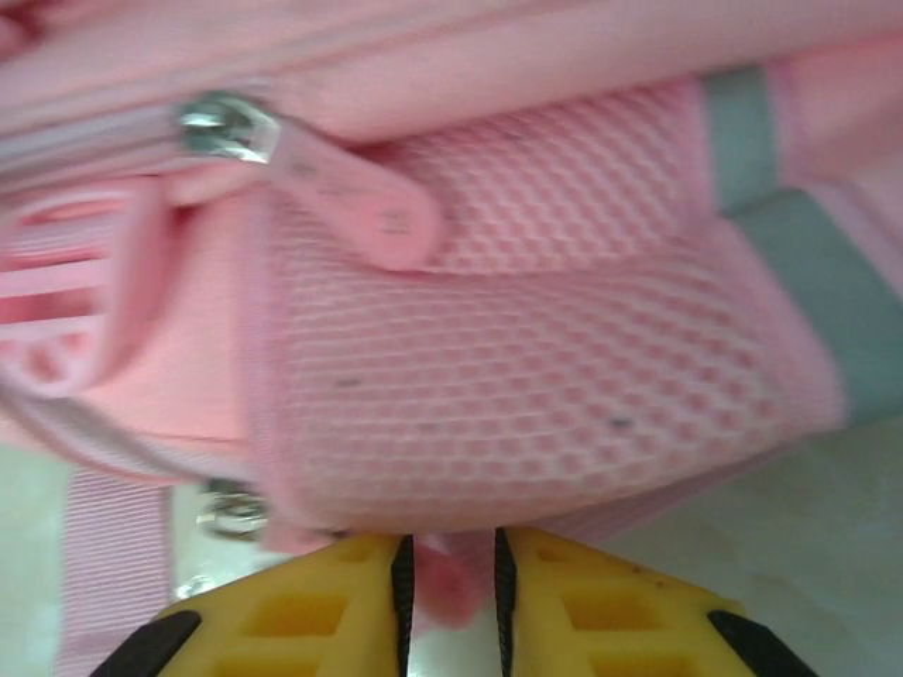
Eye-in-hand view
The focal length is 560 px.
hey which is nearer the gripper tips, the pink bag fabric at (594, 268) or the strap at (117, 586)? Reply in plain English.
Nearer: the pink bag fabric
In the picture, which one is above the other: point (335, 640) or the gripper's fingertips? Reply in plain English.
In the picture, the gripper's fingertips are above point (335, 640).
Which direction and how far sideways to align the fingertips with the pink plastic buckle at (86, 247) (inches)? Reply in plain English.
It's 2 inches left.
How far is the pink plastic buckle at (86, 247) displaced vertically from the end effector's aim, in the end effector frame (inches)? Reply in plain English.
That's 2 inches up, gripper frame.
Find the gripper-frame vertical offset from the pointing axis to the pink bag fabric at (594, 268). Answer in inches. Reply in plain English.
Go 2 inches up.
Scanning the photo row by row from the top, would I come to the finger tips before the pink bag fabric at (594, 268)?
No.
